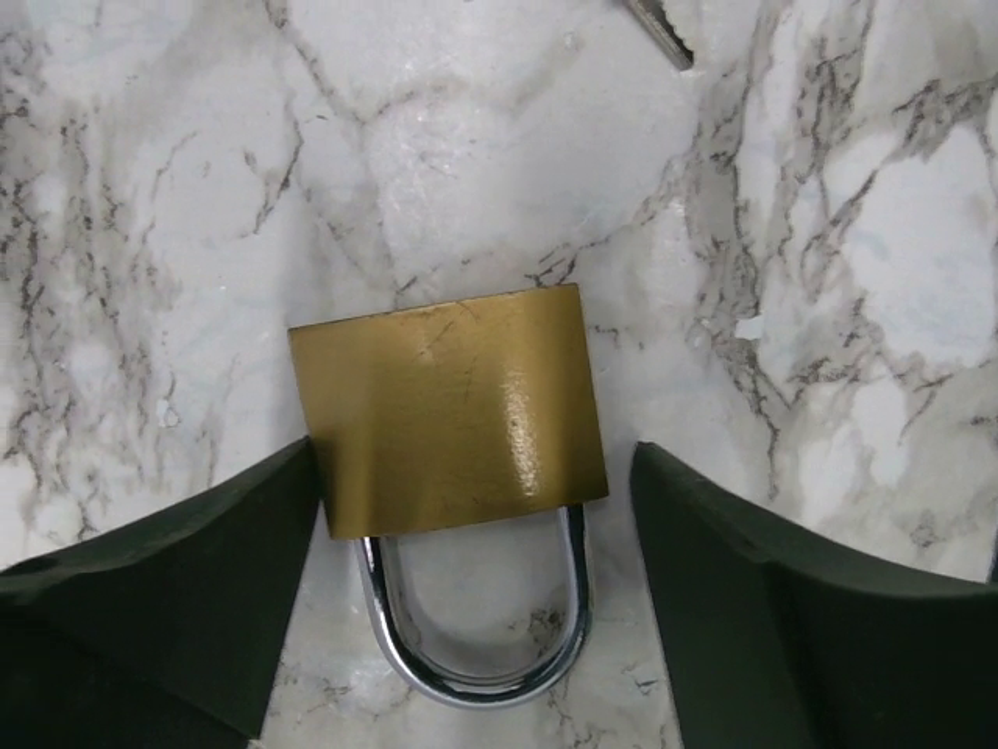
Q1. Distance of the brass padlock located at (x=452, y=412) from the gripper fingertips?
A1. 0.8 inches.

